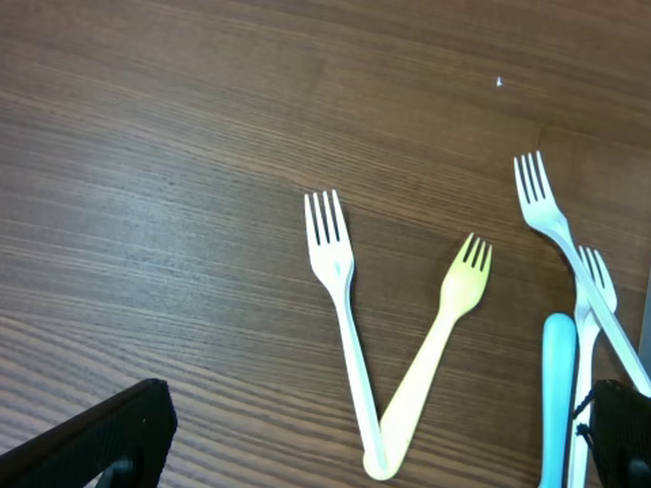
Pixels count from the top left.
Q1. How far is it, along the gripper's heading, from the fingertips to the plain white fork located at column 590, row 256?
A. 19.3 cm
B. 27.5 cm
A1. A.

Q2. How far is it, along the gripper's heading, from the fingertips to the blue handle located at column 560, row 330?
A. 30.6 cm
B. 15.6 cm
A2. B.

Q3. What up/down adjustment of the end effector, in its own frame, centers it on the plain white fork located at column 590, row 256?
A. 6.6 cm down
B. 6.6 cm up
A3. A.

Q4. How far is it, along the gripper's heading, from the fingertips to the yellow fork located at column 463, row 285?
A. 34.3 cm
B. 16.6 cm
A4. B.

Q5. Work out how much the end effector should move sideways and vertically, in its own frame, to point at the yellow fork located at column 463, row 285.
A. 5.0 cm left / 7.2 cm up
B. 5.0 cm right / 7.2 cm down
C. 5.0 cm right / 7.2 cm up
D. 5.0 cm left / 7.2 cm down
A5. B.

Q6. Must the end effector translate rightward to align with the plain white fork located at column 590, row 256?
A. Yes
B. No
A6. A.

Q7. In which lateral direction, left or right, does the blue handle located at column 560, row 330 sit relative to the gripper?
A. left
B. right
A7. B.

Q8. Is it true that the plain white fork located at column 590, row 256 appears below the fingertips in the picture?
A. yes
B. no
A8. B.

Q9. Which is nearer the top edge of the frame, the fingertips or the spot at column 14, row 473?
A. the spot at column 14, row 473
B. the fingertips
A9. B.

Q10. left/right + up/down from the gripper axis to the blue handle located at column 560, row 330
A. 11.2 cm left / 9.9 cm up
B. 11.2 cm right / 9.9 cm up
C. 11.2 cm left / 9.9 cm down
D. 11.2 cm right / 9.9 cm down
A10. D.

